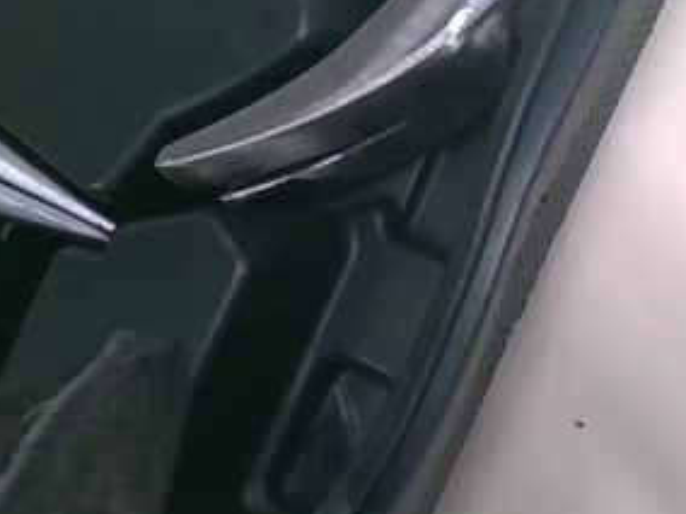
- Compared with the spot at pixel (37, 401), is the spot at pixel (184, 278) closer to the camera? Yes or no?
- No
- Given the spot at pixel (460, 61) and the spot at pixel (542, 341), return the one closer to the camera. Reply in plain English.
- Of the spot at pixel (460, 61) and the spot at pixel (542, 341), the one in front from the camera's view is the spot at pixel (460, 61).
- Is the separation between the spot at pixel (291, 51) and the camera under 0.19 m? Yes or no?
- Yes
- If I'm looking through this camera, how far away is the spot at pixel (211, 88), in m? Reply in plain English.
- Judging by eye, the spot at pixel (211, 88) is 0.122 m from the camera.
- For this image, is the spot at pixel (334, 285) less than 0.087 m away from the camera? Yes or no?
- No
- Checking: how far is the spot at pixel (211, 88) from the spot at pixel (291, 51), in m? Reply in plain English.
- The spot at pixel (211, 88) and the spot at pixel (291, 51) sit about 0.012 m from each other.
- If I drew a straight line from the spot at pixel (184, 278) to the spot at pixel (542, 341), how long would it be, in m? Reply in plain English.
- The spot at pixel (184, 278) and the spot at pixel (542, 341) are 0.049 m apart.
